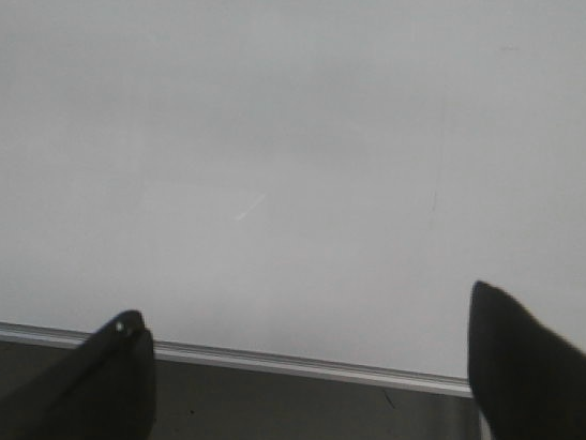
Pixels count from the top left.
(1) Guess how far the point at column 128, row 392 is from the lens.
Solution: Approximately 10.2 centimeters.
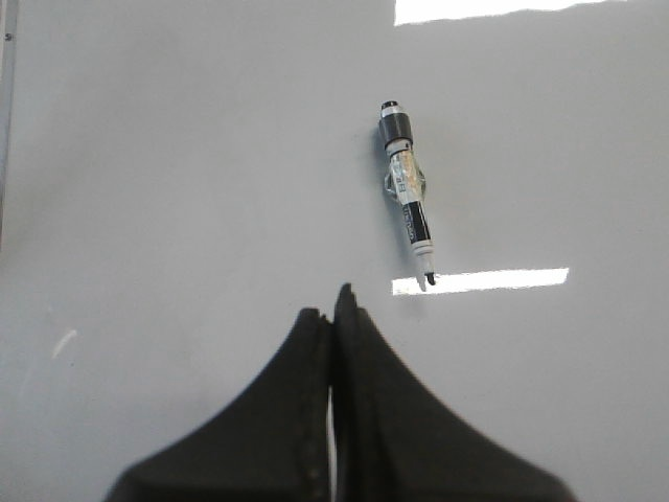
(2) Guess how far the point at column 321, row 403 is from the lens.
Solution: Approximately 8.6 centimeters.
